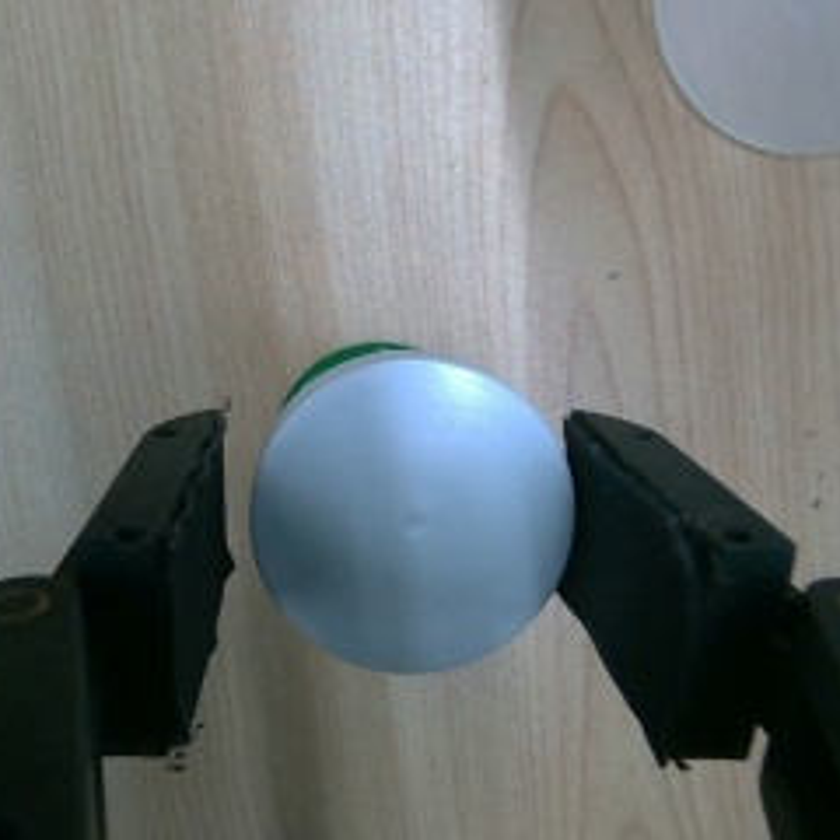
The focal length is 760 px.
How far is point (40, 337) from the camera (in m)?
0.143
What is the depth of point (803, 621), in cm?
6.6
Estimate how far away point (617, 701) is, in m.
0.154
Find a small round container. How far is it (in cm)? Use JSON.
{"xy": [414, 498], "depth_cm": 8.5}
